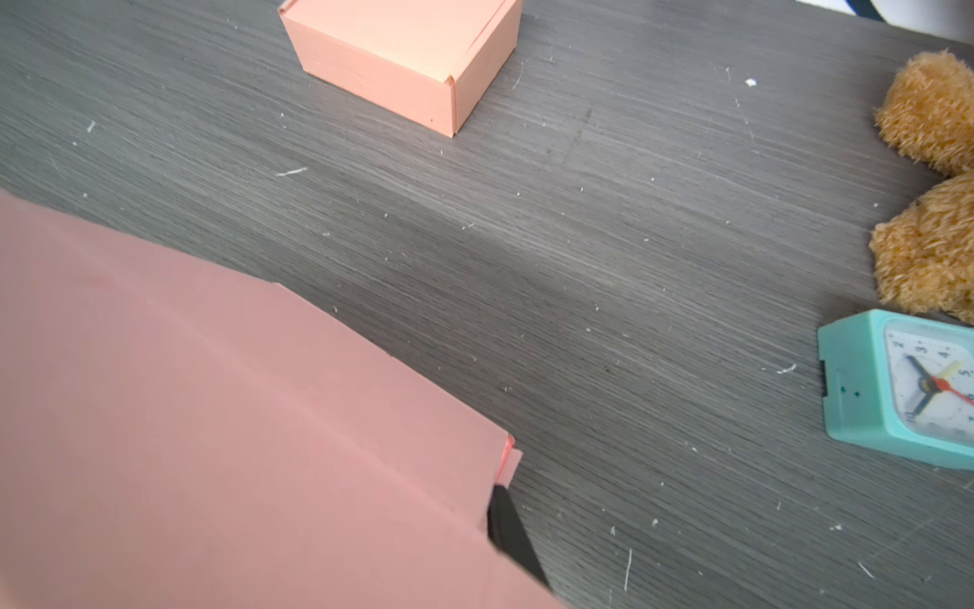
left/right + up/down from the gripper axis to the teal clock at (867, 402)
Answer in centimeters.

19.5cm right; 2.4cm down

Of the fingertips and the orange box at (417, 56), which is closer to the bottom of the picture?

The fingertips

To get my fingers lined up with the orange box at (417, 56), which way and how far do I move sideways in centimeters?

2.9cm left

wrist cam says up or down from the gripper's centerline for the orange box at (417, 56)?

Up

